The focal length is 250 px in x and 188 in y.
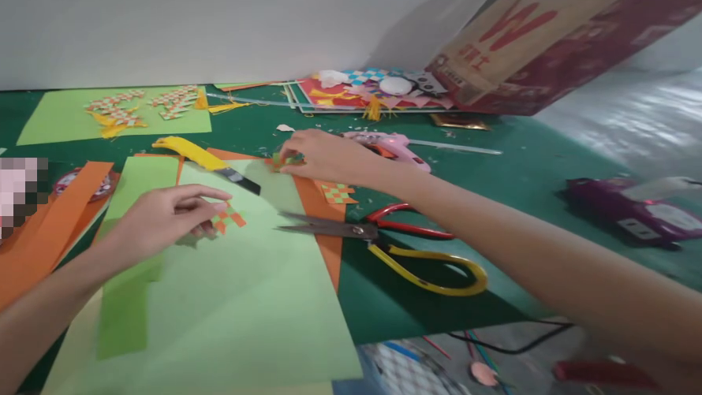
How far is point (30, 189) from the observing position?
0.179 m

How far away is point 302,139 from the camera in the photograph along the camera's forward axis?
0.983 ft

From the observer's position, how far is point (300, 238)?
292mm

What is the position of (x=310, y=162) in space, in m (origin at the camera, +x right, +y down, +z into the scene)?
(-0.040, -0.050, 0.296)

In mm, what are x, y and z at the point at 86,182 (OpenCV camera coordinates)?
(-303, -14, 214)

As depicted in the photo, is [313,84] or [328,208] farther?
[313,84]

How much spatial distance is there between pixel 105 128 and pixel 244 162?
24.6 cm

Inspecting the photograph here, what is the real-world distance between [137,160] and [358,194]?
30.4cm

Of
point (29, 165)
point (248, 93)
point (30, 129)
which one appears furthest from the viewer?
point (248, 93)

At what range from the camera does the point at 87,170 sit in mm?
223

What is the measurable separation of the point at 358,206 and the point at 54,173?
39.5cm

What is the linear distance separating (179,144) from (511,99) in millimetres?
554

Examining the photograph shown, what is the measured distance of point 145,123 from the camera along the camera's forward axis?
1.028ft

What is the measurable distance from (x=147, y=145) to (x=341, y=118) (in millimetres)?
345

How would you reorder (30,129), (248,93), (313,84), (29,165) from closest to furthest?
(29,165) → (30,129) → (248,93) → (313,84)

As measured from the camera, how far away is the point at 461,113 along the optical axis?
0.601 metres

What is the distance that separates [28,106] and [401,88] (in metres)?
0.692

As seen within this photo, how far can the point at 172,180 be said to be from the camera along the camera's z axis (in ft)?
0.895

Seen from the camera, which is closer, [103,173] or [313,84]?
[103,173]

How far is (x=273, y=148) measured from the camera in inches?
14.85

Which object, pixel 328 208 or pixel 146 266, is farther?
pixel 328 208

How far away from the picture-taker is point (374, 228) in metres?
0.331

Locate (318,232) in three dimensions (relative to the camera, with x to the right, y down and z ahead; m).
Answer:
(-0.034, 0.052, 0.306)
